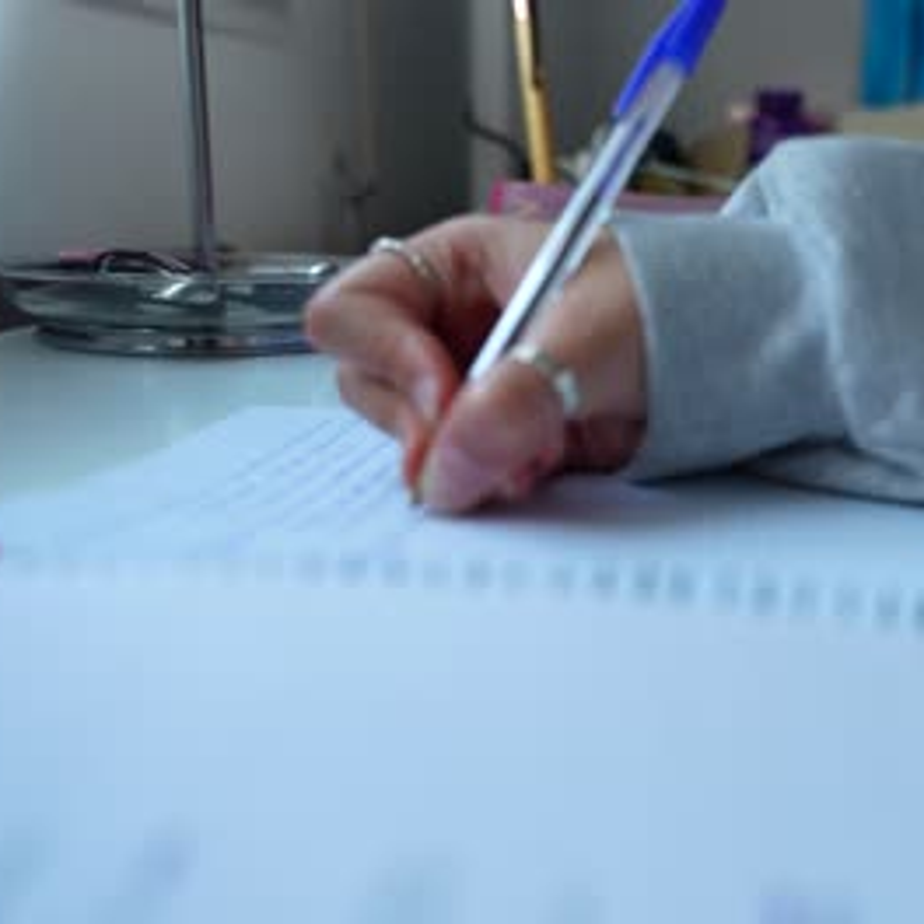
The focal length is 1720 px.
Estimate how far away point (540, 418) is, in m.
0.478
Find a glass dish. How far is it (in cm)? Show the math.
Position in the image: (169, 302)
Edges: (8, 295), (344, 267)
Span in pixels = √((344 - 8)² + (295 - 267)²) = 337 px
Actual span ≈ 15.5 cm
Depth = focal length × actual span / span in pixels = 1720 × 15.5 / 337 = 79.1 cm
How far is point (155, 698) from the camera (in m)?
0.372
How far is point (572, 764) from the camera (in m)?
0.349
